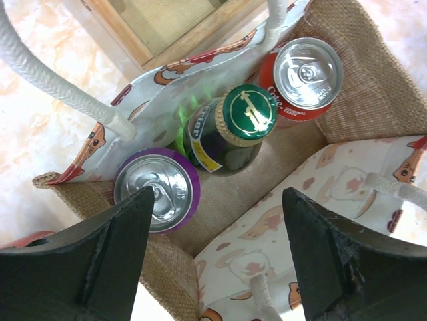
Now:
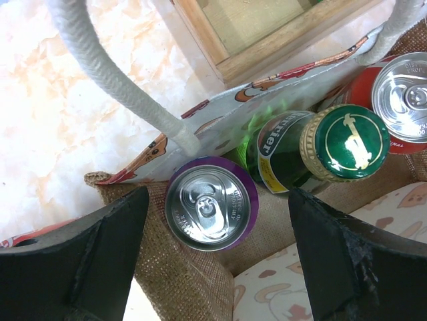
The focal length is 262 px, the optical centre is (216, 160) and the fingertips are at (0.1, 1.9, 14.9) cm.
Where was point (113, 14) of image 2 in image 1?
[26, 24]
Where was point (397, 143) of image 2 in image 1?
[300, 112]
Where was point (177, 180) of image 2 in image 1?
[122, 173]
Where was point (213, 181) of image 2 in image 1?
[155, 169]
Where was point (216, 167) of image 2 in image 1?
[157, 156]
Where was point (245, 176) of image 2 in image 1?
[185, 161]
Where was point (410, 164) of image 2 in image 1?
[322, 131]
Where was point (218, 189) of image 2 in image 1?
[161, 175]
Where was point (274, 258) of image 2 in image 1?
[226, 233]
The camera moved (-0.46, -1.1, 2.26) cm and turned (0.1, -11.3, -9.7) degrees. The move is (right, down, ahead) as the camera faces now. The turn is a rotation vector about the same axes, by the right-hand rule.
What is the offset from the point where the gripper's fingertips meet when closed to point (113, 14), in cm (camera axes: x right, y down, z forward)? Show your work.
Match in image 1: (26, 24)
Lens distortion: small
With the camera's turn undone = (26, 24) rotated by (-0.1, 11.3, 9.7) degrees = (117, 16)
Parallax in x = 117 − 113 = 4 px, too small to triangulate
Estimated depth ≈ 29.3 cm
Right of the camera ≈ -11.8 cm
Down from the camera ≈ -16.6 cm
From the fingertips = (right, down, depth) − fingertips = (-11.8, -16.6, 29.3) − (0.1, 1.9, 14.9) = (-11.9, -18.5, 14.4) cm
Would closing now pinch that exact spot? no
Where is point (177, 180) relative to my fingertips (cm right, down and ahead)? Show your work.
Match in image 1: (122, 173)
Lens distortion: small
With the camera's turn undone = (122, 173) rotated by (-0.1, 11.3, 9.7) degrees = (176, 162)
Parallax in y = 162 − 180 = -18 px
Pixels from centre = 162 − 160 = 2 px
Depth = (focal length × move down − pixels from centre × move ahead) / parallax = (262 × (-1.1) − 2 × 2.26) / (-18) = (-288.2 − 4.52) / (-18) = -292.72 / (-18) = 16.3 cm
Right of the camera = (x − centre x) × depth / focal length = (177 − 216) × 16.3 / 262 = -2.4 cm
Down from the camera = (y − centre y) × depth / focal length = (180 − 160) × 16.3 / 262 = 1.2 cm
From the fingertips = (right, down, depth) − fingertips = (-2.4, 1.2, 16.3) − (0.1, 1.9, 14.9) = (-2.5, -0.7, 1.4) cm
Would closing now pinch that exact spot? maybe
